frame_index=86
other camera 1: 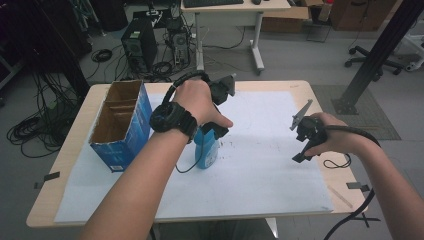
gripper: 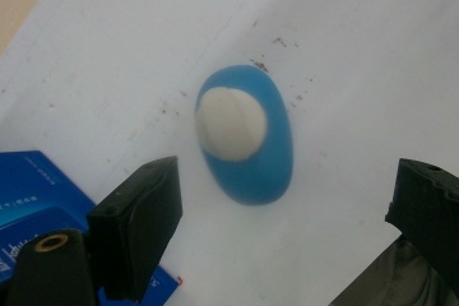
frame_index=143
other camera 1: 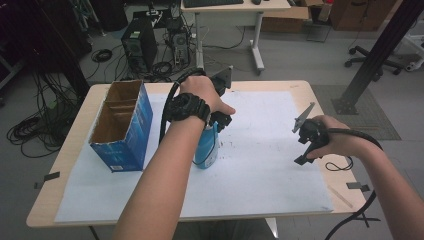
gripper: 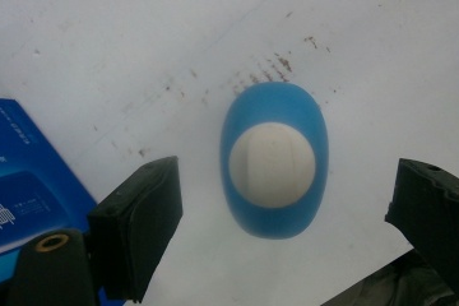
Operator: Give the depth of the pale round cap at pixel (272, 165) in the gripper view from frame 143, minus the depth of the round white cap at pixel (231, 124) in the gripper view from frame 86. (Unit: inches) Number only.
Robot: -0.9
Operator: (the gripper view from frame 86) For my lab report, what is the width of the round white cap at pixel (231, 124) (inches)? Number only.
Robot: 1.3
